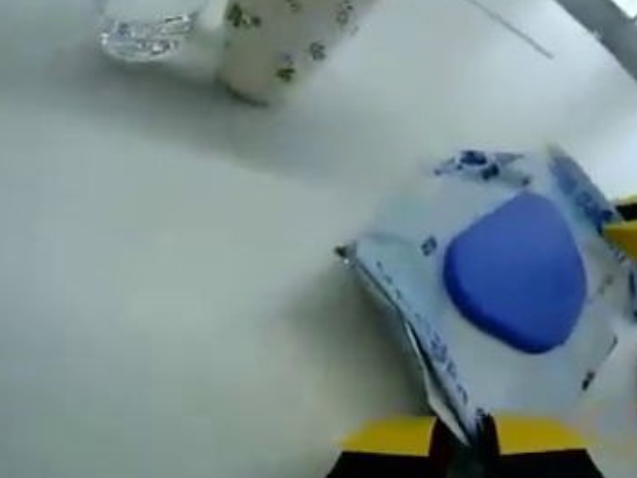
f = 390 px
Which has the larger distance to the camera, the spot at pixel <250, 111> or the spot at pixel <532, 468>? spot at pixel <250, 111>
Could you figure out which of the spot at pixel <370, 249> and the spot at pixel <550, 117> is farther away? spot at pixel <550, 117>
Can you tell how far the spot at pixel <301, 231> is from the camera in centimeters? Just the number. 14.1
